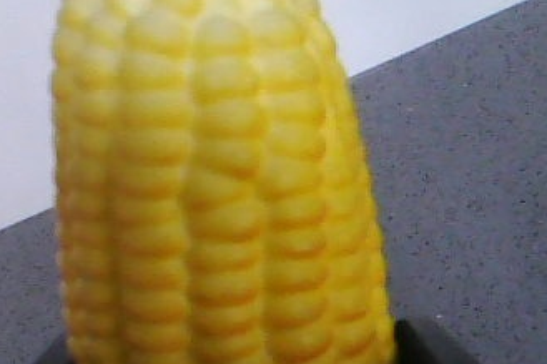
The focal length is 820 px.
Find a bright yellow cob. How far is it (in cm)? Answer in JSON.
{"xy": [223, 266], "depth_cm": 9.0}
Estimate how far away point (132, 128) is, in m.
0.089
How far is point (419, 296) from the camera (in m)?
0.490
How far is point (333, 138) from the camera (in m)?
0.095
